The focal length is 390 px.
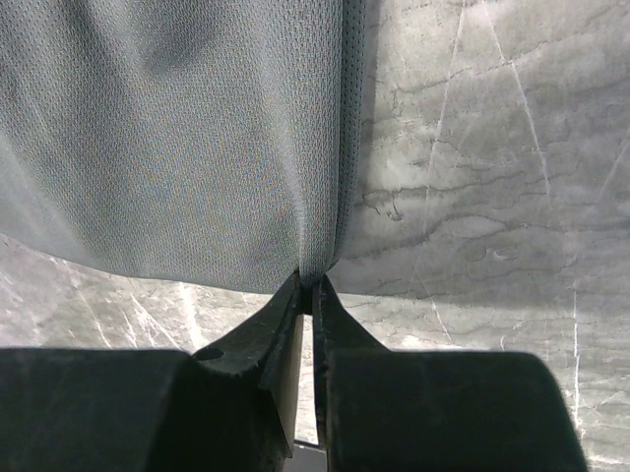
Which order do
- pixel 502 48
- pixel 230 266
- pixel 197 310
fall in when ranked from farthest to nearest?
pixel 197 310, pixel 230 266, pixel 502 48

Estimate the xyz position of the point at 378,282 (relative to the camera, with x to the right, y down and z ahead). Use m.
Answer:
(0.020, 0.018, 0.141)

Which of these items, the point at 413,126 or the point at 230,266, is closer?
the point at 413,126

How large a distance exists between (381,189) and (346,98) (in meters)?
0.03

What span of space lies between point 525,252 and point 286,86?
0.08 meters

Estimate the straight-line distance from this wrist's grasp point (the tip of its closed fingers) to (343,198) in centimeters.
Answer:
4.5

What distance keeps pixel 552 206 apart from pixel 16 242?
0.872 feet

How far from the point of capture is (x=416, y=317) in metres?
0.15

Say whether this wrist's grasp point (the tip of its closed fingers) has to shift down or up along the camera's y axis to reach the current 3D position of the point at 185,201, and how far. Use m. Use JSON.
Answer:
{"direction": "up", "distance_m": 0.030}

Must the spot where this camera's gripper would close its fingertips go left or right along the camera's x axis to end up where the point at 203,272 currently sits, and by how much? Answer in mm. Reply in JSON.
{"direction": "left", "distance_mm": 45}

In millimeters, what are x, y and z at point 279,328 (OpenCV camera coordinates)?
(-10, 22, 91)

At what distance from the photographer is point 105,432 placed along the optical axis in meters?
0.03

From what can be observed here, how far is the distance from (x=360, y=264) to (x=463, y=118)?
62 mm

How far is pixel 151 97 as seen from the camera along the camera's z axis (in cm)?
11.7

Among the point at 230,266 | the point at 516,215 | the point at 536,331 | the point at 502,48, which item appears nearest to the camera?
the point at 502,48

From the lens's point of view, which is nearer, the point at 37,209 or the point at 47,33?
the point at 47,33

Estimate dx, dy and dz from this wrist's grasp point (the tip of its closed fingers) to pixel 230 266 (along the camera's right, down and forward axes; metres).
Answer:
(-0.032, -0.005, 0.006)

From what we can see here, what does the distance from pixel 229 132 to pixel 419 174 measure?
57 millimetres

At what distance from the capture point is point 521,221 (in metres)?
0.11

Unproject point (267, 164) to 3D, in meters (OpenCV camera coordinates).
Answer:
(-0.017, -0.021, 0.118)

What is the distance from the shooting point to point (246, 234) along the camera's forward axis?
5.49 inches

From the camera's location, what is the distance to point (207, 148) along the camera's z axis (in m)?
0.12

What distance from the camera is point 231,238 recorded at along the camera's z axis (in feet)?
0.47

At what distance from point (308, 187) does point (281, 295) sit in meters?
0.03

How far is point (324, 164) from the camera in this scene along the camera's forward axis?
108 millimetres

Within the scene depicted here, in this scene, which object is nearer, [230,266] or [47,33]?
[47,33]

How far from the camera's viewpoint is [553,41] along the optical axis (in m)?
0.08
